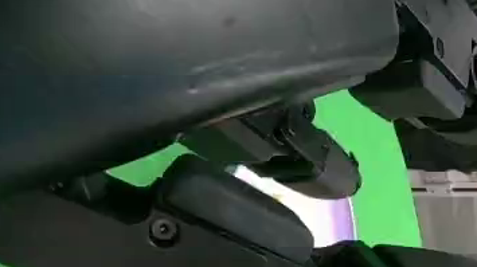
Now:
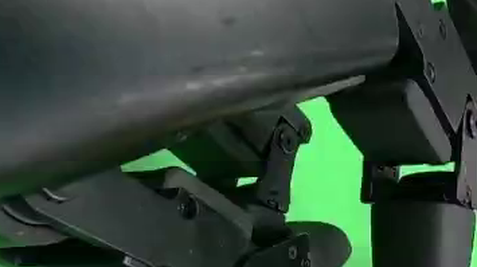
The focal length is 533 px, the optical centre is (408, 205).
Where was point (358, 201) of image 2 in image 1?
hidden
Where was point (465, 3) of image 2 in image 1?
out of view
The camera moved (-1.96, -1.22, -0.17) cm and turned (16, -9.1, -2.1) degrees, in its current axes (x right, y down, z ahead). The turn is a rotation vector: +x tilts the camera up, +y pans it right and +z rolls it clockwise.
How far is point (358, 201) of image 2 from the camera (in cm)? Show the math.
Same point in image 1: hidden, so can't triangulate
Depth by eye ~ 34.6 cm
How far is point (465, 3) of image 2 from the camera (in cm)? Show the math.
Same point in image 1: out of view, so can't triangulate
Depth by eye ~ 87.5 cm
